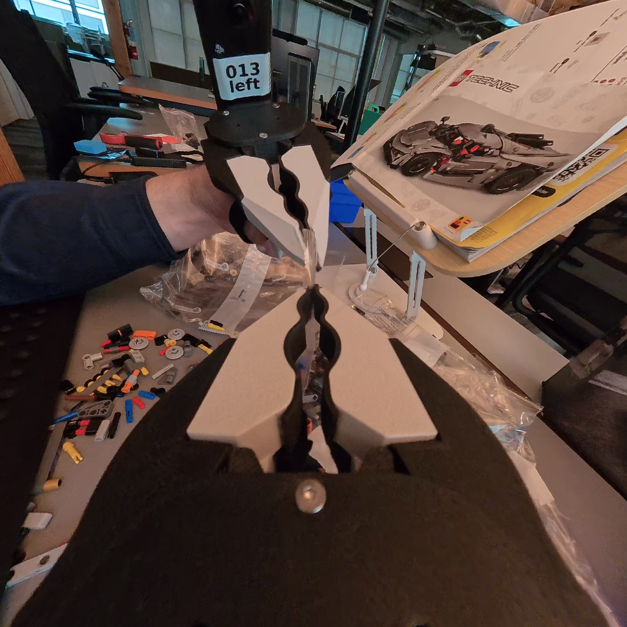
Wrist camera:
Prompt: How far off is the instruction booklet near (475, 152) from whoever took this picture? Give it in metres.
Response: 0.286 m.

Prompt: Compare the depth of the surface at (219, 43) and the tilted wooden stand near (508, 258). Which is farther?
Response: The tilted wooden stand near (508, 258).

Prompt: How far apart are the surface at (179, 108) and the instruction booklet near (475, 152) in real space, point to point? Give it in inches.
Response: 76.1 in.

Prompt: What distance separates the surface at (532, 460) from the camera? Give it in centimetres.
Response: 24.6 cm.

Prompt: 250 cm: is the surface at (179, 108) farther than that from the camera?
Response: No.

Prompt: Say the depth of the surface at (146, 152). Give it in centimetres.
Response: 68.8 cm.

